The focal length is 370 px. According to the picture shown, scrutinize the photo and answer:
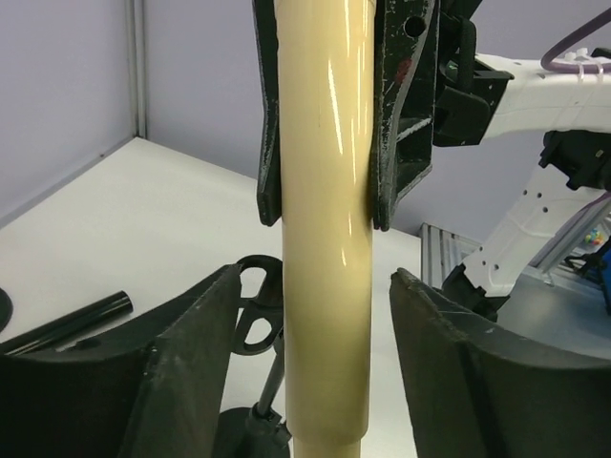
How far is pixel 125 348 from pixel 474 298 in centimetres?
55.2

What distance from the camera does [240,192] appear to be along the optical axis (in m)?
0.815

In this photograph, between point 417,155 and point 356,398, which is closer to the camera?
point 356,398

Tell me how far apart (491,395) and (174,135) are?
3.147 ft

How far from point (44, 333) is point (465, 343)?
52.6 cm

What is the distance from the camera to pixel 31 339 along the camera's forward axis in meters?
0.440

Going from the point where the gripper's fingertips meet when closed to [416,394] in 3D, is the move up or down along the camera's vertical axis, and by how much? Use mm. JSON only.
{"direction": "down", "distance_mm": 30}

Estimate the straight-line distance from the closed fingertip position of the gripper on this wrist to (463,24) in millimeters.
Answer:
206

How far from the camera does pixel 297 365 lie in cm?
13.3

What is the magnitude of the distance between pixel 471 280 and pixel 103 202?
648 mm

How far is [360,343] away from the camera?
13.1cm

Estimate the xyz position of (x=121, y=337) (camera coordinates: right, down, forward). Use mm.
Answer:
(-41, 23, 80)

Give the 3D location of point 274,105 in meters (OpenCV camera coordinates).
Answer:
(-0.013, -0.046, 0.139)

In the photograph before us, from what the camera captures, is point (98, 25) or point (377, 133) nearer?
point (377, 133)

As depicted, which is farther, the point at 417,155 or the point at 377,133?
the point at 417,155

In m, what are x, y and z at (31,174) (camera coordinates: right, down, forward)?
(-0.494, -0.098, 0.654)

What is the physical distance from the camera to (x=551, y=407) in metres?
0.052

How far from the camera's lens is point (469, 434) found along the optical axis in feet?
0.239

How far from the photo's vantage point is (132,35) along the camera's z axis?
77.0 centimetres

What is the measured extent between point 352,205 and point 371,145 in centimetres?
2.3

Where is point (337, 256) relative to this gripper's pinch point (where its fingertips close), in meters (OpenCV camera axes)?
(0.008, -0.010, -0.025)

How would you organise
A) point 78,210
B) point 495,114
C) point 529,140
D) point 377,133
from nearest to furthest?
point 377,133 → point 495,114 → point 78,210 → point 529,140

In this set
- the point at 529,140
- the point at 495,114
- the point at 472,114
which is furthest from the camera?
the point at 529,140

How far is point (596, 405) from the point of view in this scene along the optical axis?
0.145ft

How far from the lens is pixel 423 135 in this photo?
0.577ft

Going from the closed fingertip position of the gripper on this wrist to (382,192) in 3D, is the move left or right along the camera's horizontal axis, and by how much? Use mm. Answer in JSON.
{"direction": "right", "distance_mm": 23}

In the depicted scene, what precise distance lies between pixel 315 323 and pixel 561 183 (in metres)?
0.436
